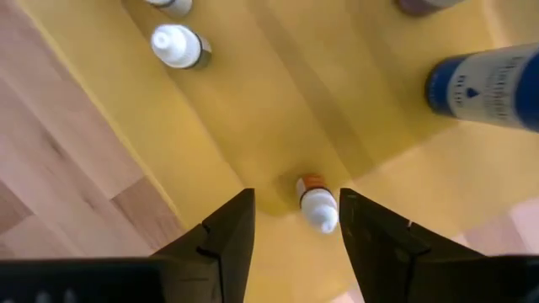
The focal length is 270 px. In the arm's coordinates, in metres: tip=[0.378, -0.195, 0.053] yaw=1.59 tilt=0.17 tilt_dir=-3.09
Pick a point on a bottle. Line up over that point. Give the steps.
Bottle: at (482, 87)
Where the gripper would land: (289, 164)
Gap right in the picture: about 0.078 m
Gap up in the picture: about 0.046 m
Picture right, in the arm's axes = (cos(yaw), sin(yaw)) = (cos(1.59), sin(1.59)) = (-0.019, 1.000)
Picture up, in the arm's axes = (-sin(yaw), cos(yaw)) = (-1.000, -0.019)
Move = gap right * picture right + gap up * picture up = 0.078 * (-0.019, 1.000) + 0.046 * (-1.000, -0.019) = (-0.047, 0.077) m
New position = tip + move = (0.378, -0.195) + (-0.047, 0.077) = (0.331, -0.118) m
Length of the move = sqrt((-0.047)^2 + 0.077^2) = 0.090 m
Lined up to begin with (within 0.02 m)? 0.090 >= 0.02, so no
